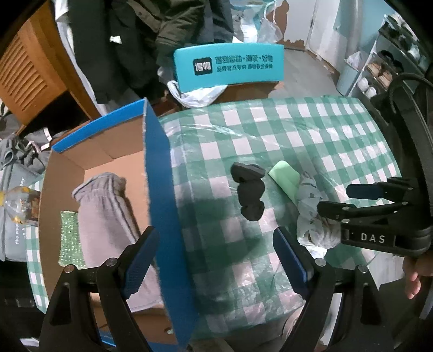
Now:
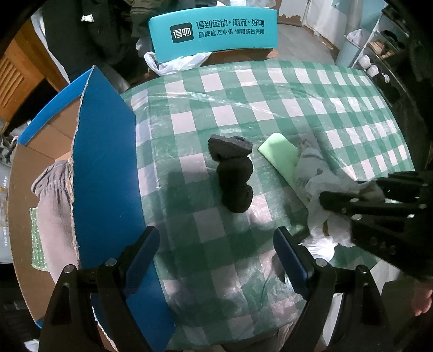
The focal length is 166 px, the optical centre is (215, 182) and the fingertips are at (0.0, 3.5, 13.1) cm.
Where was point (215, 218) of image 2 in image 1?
[236, 225]
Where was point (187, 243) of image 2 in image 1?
[215, 243]
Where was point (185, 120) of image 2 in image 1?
[212, 148]
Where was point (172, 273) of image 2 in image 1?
[201, 267]
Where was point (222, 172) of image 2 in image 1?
[241, 191]
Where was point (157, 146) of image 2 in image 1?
[190, 168]
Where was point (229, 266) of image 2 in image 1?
[246, 262]
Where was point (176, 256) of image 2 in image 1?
[206, 254]
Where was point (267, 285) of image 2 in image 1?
[275, 278]
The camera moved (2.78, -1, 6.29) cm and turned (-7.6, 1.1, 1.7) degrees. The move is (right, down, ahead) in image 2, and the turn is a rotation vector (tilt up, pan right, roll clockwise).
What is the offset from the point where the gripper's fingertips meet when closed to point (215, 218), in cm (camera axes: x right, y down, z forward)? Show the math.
Same point in image 1: (236, 225)
Lens distortion: small
Corrected for the turn = (236, 225) rotated by (7.6, -1.1, -1.7) degrees = (233, 202)
Parallax in x = 233 - 215 = 18 px
Pixels from centre = 233 - 215 = 18 px
Depth = (focal length * move right - pixels from centre * move ahead) / parallax = (166 * 2.78 - 18 * 6.29) / 18 = (461.48 - 113.22) / 18 = 348.26 / 18 = 19.3 cm
Right of the camera = (x - centre x) * depth / focal length = (215 - 215) * 19.3 / 166 = 0.0 cm
Down from the camera = (y - centre y) * depth / focal length = (218 - 182) * 19.3 / 166 = 4.2 cm
From the fingertips = (right, down, depth) - fingertips = (0.0, 4.2, 19.3) - (0.0, 3.5, 13.1) = (0.0, 0.7, 6.2) cm
Between the fingers? no
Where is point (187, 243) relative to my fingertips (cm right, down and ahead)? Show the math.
Same point in image 1: (215, 243)
Lens distortion: too large to triangulate
Depth: about 17.4 cm
Right of the camera: about -3.2 cm
Down from the camera: about 6.7 cm
From the fingertips = (right, down, depth) - fingertips = (-3.2, 6.7, 17.4) - (0.0, 3.5, 13.1) = (-3.2, 3.2, 4.3) cm
Between the fingers? no
